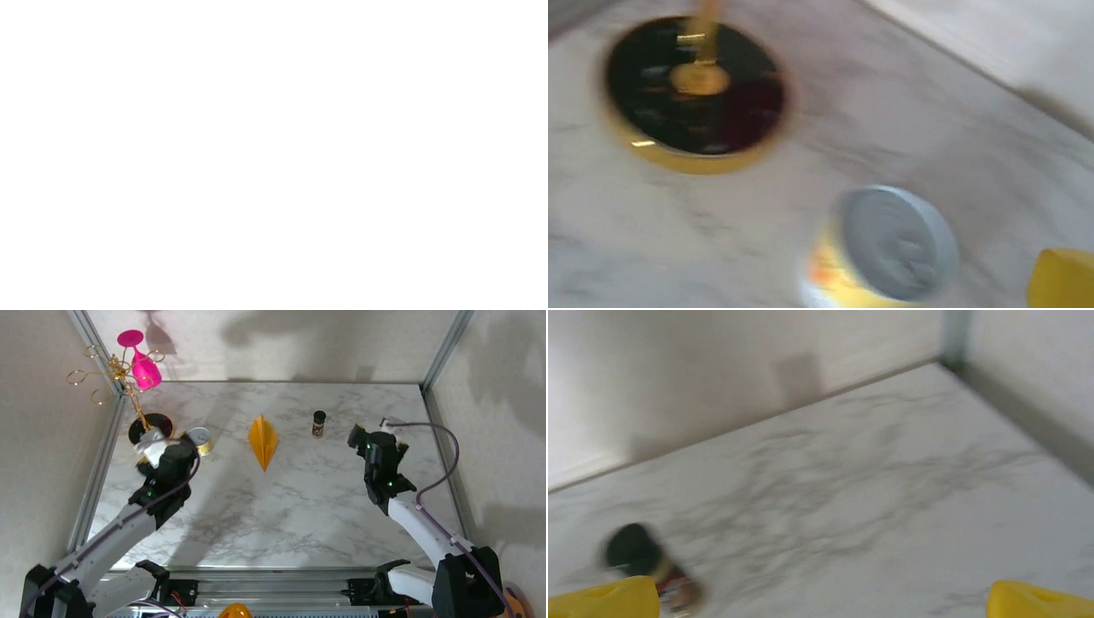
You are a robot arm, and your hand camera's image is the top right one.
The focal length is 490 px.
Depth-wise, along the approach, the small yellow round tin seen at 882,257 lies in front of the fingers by 0.14 m.
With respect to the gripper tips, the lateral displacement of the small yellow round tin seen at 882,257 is 0.05 m right.
